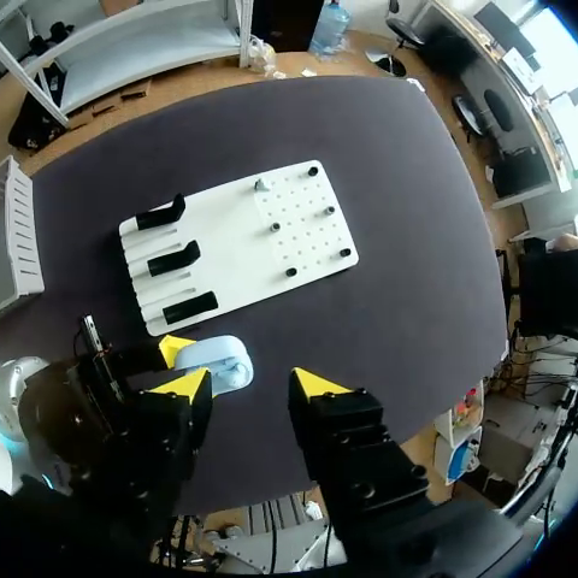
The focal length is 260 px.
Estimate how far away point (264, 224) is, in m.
0.32
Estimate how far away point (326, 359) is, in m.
0.33
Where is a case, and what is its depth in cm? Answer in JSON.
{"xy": [219, 363], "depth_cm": 16.1}
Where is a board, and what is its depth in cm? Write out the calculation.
Pixel: (251, 235)
Edge pixels: (215, 187), (255, 302)
Size in the image = sqrt((255 - 215)^2 + (302 - 187)^2) = 122 px
Physical size: about 16.0 cm
Depth = focal length * physical size / size in the image = 260 * 16.0 / 122 = 34.1 cm
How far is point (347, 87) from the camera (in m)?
0.36
